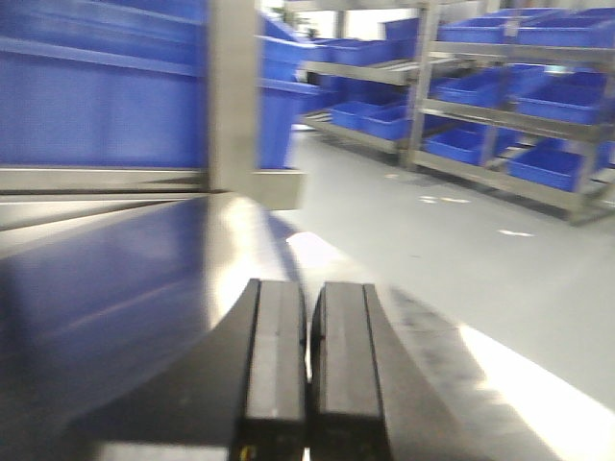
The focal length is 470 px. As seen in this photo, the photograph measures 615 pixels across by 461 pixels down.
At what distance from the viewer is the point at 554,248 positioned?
7.117 feet

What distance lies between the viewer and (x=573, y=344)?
1.486 m

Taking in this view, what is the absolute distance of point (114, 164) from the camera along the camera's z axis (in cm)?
64.4

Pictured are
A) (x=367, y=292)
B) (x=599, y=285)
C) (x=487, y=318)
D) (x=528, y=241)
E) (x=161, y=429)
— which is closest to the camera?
(x=161, y=429)

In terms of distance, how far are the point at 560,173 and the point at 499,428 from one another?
2796mm

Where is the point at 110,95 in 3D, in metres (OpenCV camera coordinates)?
(-0.241, -0.149, 0.623)

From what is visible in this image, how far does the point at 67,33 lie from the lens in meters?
0.622

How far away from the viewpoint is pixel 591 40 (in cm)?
223.3

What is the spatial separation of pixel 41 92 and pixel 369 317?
62.4 cm

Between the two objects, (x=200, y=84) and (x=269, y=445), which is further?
(x=200, y=84)

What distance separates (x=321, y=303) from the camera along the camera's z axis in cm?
10.5

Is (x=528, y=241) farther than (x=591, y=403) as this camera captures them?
Yes

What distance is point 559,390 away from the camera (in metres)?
0.323

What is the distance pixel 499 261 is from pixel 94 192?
1.802 meters

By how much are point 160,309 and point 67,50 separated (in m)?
0.389

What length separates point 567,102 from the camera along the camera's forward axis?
2.641 meters

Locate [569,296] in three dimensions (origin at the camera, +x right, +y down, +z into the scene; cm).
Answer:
(100.0, 31.7, 177.1)
